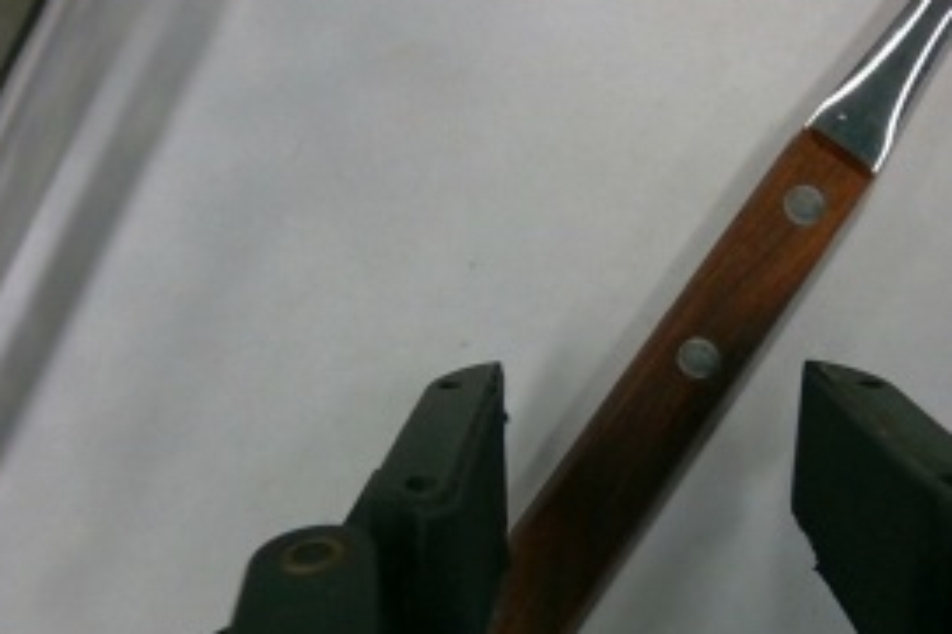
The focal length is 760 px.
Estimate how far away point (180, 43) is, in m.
0.122
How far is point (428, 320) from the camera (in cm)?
12.1
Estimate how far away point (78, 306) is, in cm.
12.3
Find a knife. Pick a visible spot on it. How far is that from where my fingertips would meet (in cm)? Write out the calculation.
Where the fingertips would meet: pixel (655, 419), depth ≈ 11.4 cm
Knife: pixel (579, 530), depth ≈ 11.2 cm
Ahead = object depth - fingertip depth = 11.2 - 11.4 = -0.2 cm
Right of the fingertips ≈ -1.1 cm
Down from the fingertips ≈ 1.6 cm
Total distance = √(ahead² + right² + down²) = √((-0.2)² + (-1.1)² + 1.6²) = 2.0 cm
